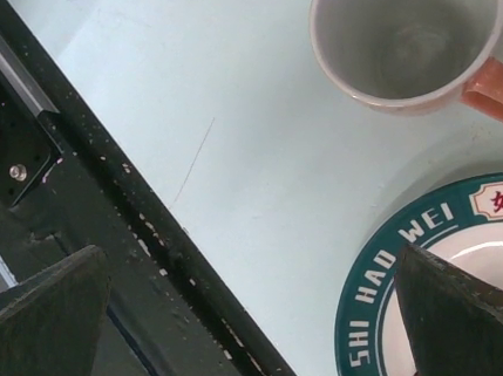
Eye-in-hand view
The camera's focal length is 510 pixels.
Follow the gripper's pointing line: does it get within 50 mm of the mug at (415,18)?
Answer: No.
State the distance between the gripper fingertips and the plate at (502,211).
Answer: Roughly 192 mm.
